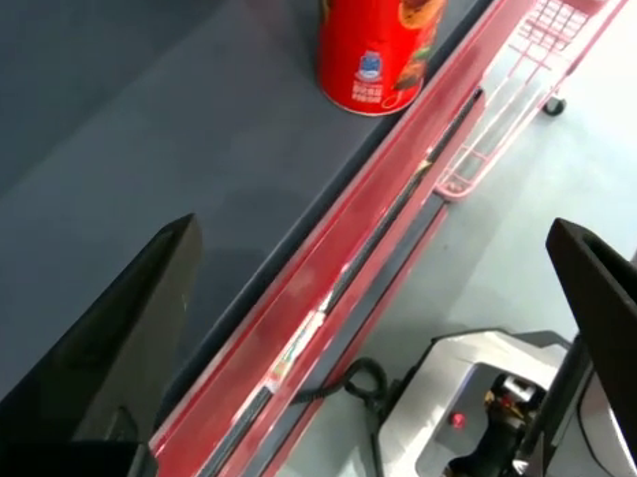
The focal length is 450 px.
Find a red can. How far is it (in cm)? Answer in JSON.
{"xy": [376, 30], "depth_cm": 21.6}
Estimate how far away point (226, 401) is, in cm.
22.4
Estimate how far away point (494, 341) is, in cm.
94.9
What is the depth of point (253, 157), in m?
0.258
